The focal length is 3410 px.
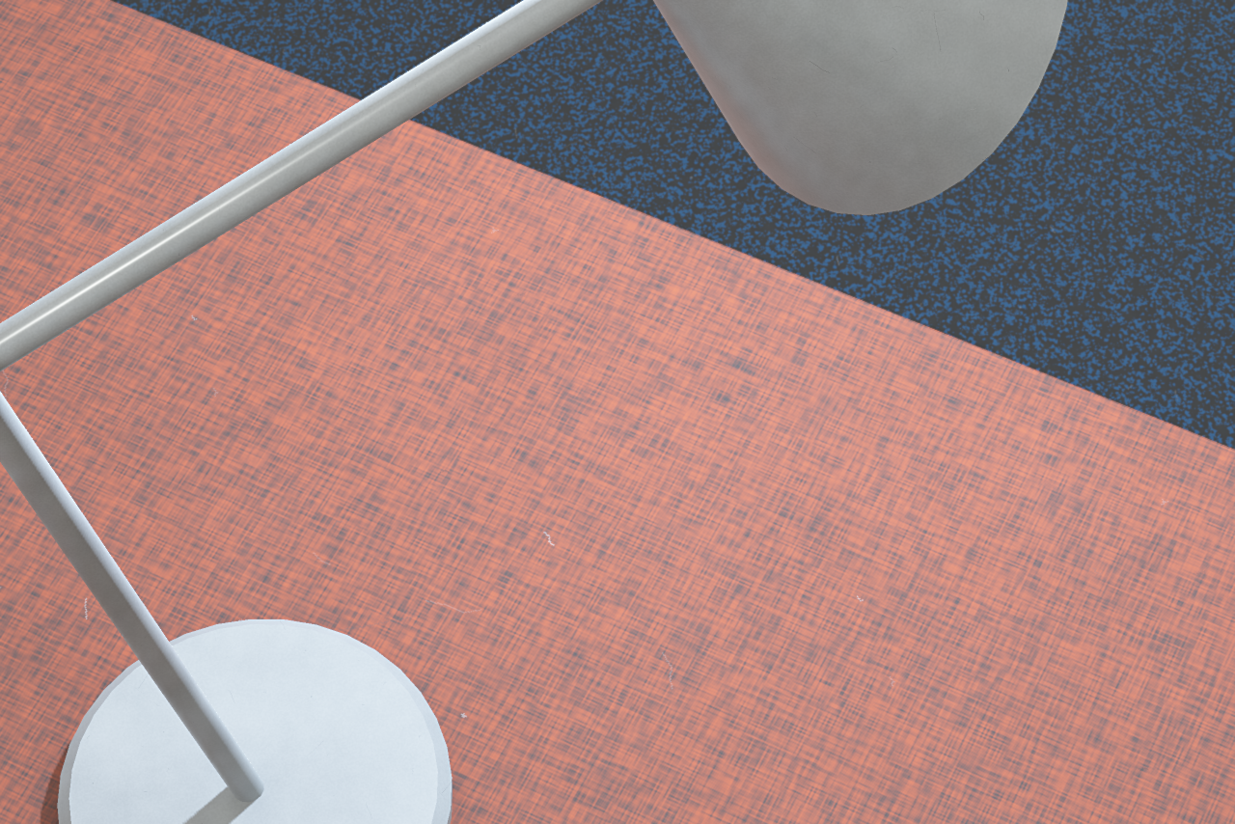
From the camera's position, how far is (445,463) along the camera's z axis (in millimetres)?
1366

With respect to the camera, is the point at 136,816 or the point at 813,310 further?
the point at 813,310

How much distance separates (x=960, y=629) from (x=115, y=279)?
462 millimetres

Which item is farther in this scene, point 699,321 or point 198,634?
point 699,321

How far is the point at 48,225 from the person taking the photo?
1.428 meters

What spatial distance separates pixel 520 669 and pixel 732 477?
0.395 ft

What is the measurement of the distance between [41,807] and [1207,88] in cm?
134.2

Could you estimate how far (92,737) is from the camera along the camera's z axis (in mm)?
1279

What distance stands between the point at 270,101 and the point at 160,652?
0.379 metres

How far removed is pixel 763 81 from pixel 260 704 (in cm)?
40.5

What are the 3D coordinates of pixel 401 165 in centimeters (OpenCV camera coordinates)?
(-9.1, -10.4, 144.5)

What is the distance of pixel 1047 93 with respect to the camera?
2403mm

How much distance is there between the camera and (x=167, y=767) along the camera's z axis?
127.3 cm

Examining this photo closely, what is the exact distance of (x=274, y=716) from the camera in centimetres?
128.4

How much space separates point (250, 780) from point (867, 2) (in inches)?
17.03

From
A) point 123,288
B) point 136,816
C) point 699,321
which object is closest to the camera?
point 123,288

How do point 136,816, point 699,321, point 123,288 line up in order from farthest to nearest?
point 699,321, point 136,816, point 123,288

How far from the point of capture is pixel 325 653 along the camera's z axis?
1.299 metres

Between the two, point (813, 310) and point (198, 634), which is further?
point (813, 310)

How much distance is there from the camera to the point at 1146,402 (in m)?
2.264

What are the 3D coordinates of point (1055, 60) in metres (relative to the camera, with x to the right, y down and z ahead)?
(0.310, -0.249, 2.419)

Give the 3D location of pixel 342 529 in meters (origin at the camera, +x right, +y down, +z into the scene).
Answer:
(-0.109, 0.046, 1.349)

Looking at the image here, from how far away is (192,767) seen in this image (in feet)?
4.176
